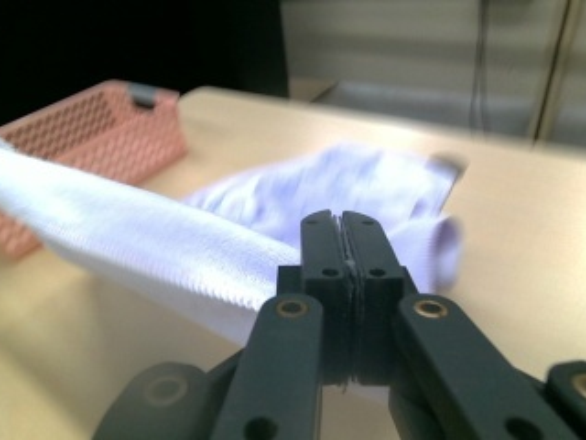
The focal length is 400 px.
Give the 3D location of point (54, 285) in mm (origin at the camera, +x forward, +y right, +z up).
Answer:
(423, -252, -68)

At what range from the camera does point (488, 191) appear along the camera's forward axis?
41.9 centimetres

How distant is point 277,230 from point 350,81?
151.9cm

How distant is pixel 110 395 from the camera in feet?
1.016

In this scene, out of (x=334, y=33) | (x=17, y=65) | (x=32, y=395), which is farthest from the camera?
(x=334, y=33)

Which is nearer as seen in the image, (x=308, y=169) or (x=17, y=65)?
(x=308, y=169)

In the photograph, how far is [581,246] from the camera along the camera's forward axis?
0.341 metres

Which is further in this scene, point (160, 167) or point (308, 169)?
point (160, 167)

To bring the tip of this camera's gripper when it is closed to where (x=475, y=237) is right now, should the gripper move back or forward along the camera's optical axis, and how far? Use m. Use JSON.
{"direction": "forward", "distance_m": 0.259}

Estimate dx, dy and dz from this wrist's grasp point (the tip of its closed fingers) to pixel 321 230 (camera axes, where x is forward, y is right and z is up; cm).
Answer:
(-1.0, -0.4, 0.4)

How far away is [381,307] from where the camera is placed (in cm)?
7.8

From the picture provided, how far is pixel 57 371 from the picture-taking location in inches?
13.23

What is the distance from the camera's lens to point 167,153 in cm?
57.8

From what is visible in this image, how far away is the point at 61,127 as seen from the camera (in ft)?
2.088

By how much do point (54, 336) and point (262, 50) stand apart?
4.012ft

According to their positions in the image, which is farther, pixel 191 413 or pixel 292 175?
pixel 292 175

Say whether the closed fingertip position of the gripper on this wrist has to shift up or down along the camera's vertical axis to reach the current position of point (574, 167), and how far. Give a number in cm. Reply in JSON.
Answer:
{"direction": "up", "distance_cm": 6.4}

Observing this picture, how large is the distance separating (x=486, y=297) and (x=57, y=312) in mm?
392

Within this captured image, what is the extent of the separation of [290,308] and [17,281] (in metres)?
0.479

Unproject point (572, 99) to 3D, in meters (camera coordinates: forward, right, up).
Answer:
(1.296, 0.932, 0.400)

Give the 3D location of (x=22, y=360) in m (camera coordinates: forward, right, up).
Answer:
(0.352, -0.237, -0.123)

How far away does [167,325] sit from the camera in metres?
0.353

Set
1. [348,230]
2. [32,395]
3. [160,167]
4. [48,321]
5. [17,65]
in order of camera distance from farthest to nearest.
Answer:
1. [17,65]
2. [160,167]
3. [48,321]
4. [32,395]
5. [348,230]

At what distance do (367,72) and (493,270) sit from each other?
149.5 centimetres

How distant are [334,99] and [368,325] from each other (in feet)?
7.361

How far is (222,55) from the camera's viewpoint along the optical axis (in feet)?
4.152

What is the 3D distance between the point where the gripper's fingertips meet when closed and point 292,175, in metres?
0.330
